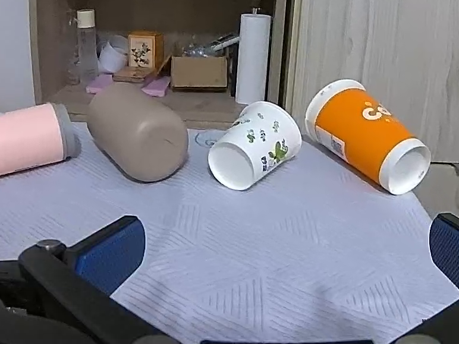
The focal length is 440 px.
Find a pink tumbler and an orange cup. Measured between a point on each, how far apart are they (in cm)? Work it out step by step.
Pink tumbler: pixel (21, 139), depth: about 37.7 cm
Orange cup: pixel (345, 118), depth: about 47.3 cm
Difference in the image plane: about 32.2 cm
Depth difference = 47.3 - 37.7 = 9.6 cm
Distance = sqrt(difference in the image plane^2 + depth difference^2) = sqrt(32.2^2 + 9.6^2) = 33.6 cm
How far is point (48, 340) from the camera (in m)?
0.05
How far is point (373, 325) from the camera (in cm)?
26.9
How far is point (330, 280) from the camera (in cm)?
31.1
